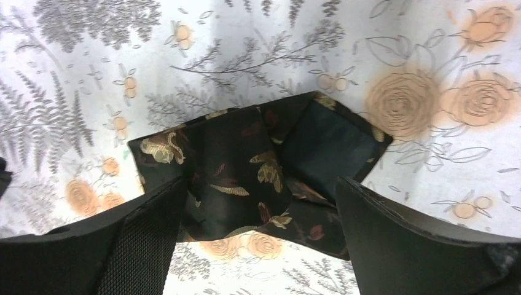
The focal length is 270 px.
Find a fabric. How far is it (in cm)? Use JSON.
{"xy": [295, 137], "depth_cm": 17.8}
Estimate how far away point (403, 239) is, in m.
0.08
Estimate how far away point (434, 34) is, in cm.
14.6
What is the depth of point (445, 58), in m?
0.15
